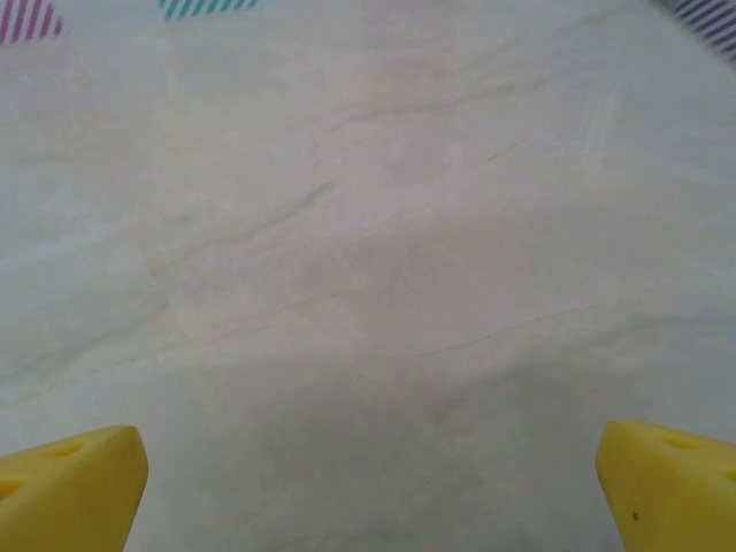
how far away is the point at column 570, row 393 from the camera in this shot The point at column 570, row 393 sits about 15.2 centimetres away.
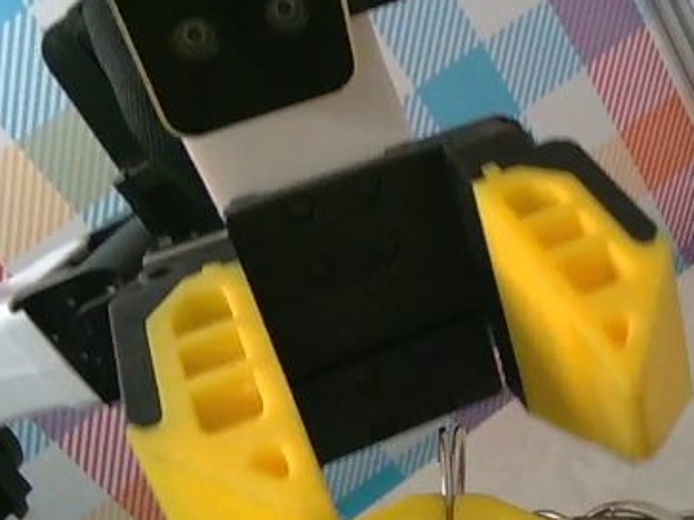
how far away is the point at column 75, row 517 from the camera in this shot The point at column 75, row 517 sits about 84.8 centimetres away.
